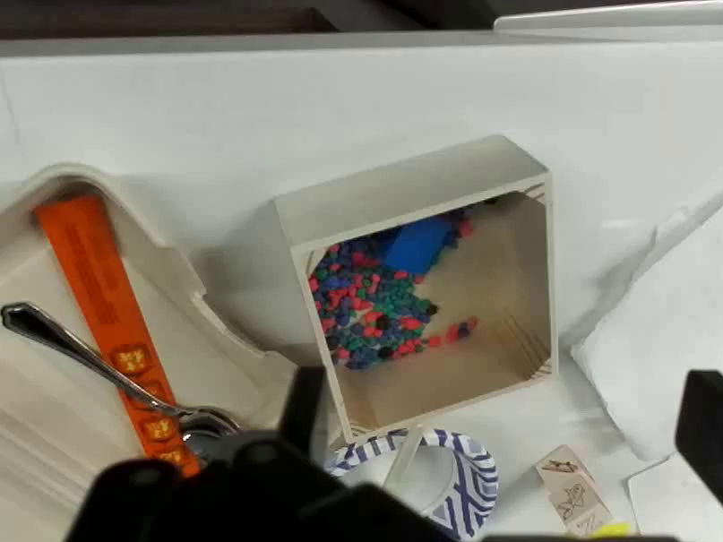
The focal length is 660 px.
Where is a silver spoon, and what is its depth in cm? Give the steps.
Pixel: (207, 424)
Endpoints: (15, 303), (217, 439)
Span in the image = sqrt((217 - 15)**2 + (439 - 303)**2) = 244 px
Actual span ~ 14.1 cm
Depth = focal length * actual span / span in the image = 660 * 14.1 / 244 = 38.1 cm
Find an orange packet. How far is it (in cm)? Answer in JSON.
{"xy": [72, 218], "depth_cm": 32.3}
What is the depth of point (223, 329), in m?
0.355
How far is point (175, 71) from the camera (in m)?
0.309
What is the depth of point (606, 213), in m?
0.412
